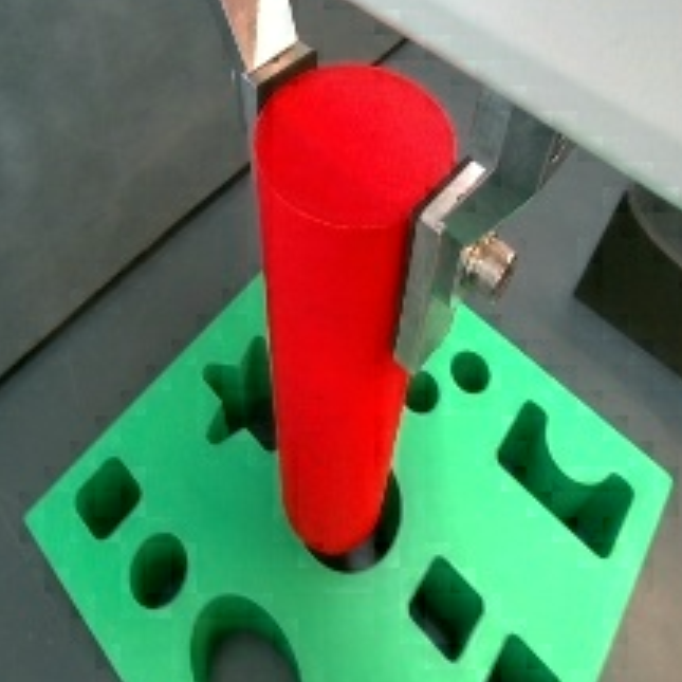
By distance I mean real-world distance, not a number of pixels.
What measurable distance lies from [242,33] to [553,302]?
0.31 m

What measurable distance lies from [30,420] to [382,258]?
0.29 m

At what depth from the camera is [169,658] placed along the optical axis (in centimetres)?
20.4

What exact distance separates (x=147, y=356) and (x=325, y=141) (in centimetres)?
24.8

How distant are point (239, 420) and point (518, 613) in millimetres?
174

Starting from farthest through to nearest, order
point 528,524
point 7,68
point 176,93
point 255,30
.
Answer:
point 176,93 > point 7,68 > point 528,524 > point 255,30

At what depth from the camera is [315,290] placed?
124 mm

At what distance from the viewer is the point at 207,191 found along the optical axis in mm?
400

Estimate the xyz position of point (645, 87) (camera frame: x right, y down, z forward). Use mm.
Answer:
(37, -23, 63)

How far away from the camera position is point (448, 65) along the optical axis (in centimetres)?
51.9

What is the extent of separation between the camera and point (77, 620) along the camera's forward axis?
25.4 centimetres

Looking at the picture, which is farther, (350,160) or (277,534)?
(277,534)

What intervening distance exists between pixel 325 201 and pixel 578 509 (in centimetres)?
23.1

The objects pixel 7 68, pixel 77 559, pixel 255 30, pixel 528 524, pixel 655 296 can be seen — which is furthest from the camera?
pixel 655 296

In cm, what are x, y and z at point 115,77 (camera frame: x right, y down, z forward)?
(-16.0, -14.1, 34.9)

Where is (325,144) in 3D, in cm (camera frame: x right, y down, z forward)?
(-0.4, -3.7, 12.5)

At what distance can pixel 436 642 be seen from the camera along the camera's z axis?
26.1 cm

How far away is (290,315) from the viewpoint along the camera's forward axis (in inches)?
5.31

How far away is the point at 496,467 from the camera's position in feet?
0.84

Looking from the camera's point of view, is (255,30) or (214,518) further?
(214,518)

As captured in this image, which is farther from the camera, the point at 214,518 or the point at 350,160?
the point at 214,518

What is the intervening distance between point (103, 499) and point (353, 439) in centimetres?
16.2

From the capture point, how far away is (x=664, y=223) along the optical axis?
40.2cm
